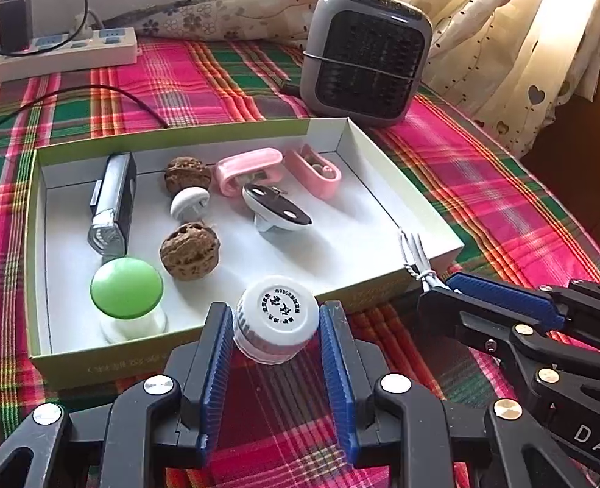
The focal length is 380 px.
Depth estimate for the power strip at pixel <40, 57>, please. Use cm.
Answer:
The estimated depth of the power strip at pixel <40, 57> from the camera is 30.2 centimeters.
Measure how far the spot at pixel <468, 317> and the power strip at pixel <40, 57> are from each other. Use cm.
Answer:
A string stretched from the spot at pixel <468, 317> to the power strip at pixel <40, 57> would measure 45.1 centimeters.
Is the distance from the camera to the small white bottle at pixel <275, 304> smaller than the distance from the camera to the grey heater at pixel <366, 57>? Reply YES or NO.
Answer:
YES
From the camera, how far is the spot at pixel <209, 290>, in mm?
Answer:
Relative to the camera, the spot at pixel <209, 290> sits at a depth of 198 millimeters.
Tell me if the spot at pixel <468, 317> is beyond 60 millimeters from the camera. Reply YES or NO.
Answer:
YES
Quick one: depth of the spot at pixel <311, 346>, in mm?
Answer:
Seen from the camera, the spot at pixel <311, 346> lies at a depth of 191 millimeters.
